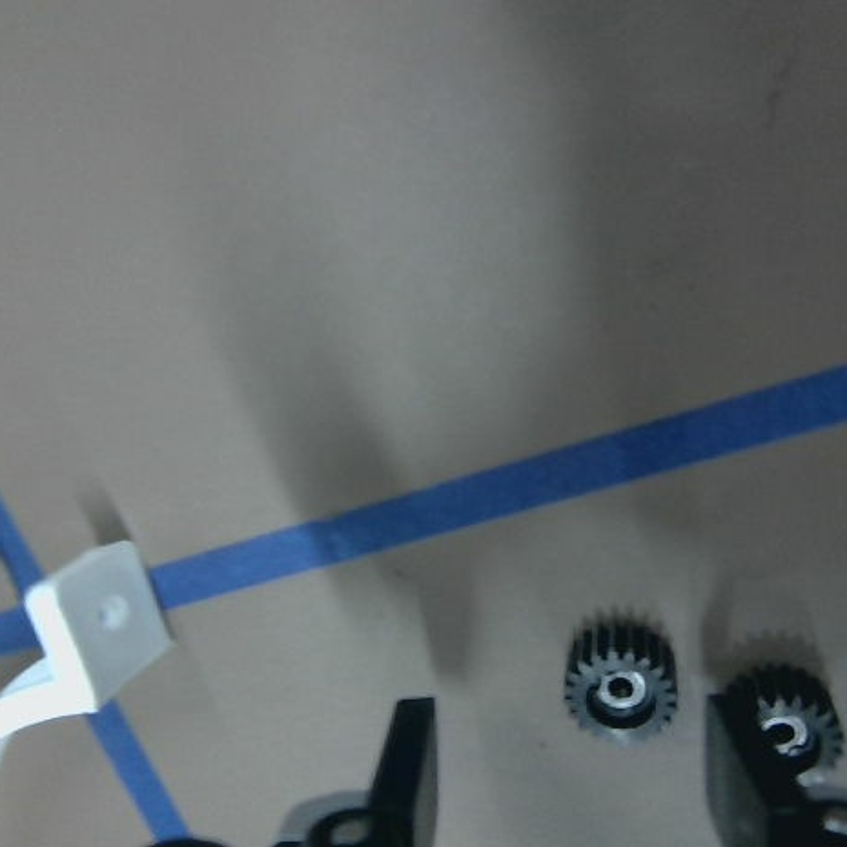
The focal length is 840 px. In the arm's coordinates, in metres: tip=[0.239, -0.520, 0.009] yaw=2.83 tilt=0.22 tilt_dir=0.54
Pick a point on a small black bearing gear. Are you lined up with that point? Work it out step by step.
Small black bearing gear: pixel (618, 691)
Spot straight below the gripper: (571, 725)
Offset right in the image ≈ 0.009 m
Offset up in the image ≈ 0.007 m
Image right, in the arm's axes = (cos(yaw), sin(yaw)) = (cos(2.83), sin(2.83)) = (-0.952, 0.307)
Image up, in the arm's axes = (-sin(yaw), cos(yaw)) = (-0.307, -0.952)
Move = offset right * image right + offset up * image up = 0.009 * (-0.952, 0.307) + 0.007 * (-0.307, -0.952) = (-0.011, -0.004) m
Goal = tip + move = (0.239, -0.520) + (-0.011, -0.004) = (0.228, -0.524) m
Distance to move = sqrt((-0.011)^2 + (-0.004)^2) = 0.012 m
Lined up (within 0.02 m)? 0.012 < 0.02, so yes
